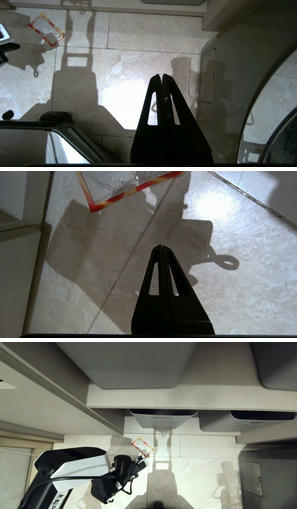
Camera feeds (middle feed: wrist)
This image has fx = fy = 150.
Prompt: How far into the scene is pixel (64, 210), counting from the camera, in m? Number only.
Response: 0.203

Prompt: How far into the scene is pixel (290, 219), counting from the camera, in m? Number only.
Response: 0.162

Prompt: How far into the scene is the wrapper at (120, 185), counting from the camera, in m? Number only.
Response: 0.180

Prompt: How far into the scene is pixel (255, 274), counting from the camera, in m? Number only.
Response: 0.191

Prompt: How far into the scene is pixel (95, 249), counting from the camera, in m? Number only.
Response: 0.219

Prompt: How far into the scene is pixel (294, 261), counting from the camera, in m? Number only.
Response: 0.176

